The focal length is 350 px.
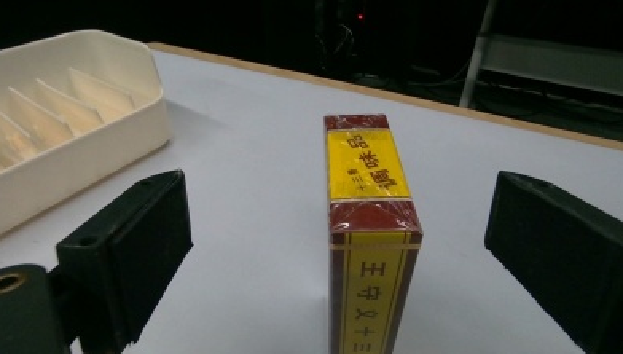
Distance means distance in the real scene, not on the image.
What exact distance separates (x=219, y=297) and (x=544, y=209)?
187 millimetres

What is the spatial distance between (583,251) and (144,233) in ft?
0.291

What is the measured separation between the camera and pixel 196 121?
0.380 metres

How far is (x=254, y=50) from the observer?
60.06 inches

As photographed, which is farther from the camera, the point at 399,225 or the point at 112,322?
the point at 399,225

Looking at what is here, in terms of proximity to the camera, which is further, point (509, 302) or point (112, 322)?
point (509, 302)

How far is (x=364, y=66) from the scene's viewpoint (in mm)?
1969

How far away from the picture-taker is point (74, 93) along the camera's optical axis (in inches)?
14.33

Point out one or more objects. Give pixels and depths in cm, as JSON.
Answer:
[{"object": "upright red-and-yellow box", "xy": [373, 228], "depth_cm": 8.9}]

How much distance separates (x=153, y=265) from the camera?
0.076 meters

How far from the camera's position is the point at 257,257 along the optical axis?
236 millimetres

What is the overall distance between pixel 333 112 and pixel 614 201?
255 millimetres

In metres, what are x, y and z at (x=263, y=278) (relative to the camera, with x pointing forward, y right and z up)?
(0.223, -0.031, -0.065)

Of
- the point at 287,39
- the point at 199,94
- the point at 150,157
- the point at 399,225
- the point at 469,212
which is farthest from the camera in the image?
the point at 287,39

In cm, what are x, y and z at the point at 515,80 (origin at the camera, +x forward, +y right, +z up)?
(171.7, 101.1, 47.9)

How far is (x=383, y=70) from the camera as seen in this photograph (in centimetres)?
189.1

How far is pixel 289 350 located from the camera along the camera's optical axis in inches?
7.39

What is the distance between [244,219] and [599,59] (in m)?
1.549
